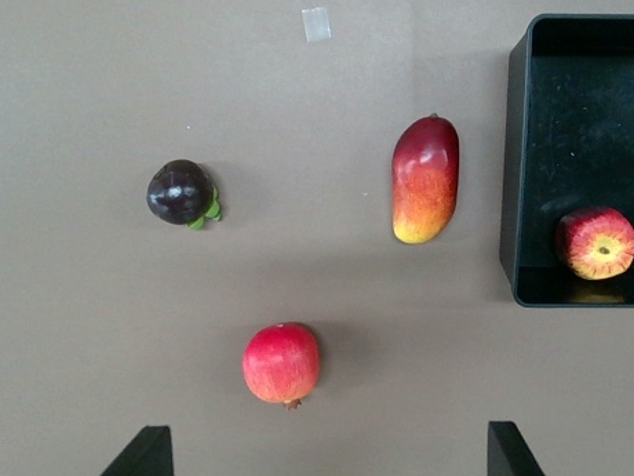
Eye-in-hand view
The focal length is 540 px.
Prompt: From the camera's point of view, is the box near <517, 160> or pixel <48, 62> farther away?
Response: pixel <48, 62>

Prompt: What depth would a depth sensor at the camera report for pixel <485, 166>?
Response: 523 millimetres

Prompt: Estimate the camera's range to pixel <61, 153>.
Response: 568 millimetres

Prompt: Give the depth of pixel <404, 266> relative to the camera.
Response: 552 millimetres

Prompt: Compute the depth of pixel <274, 0> in camera coordinates.
Response: 514 millimetres

Prompt: From where this photo was taken, how far away is pixel <408, 160>?
Response: 481 millimetres

Prompt: What's the distance from my viewpoint to pixel <567, 151>?
Response: 512 millimetres

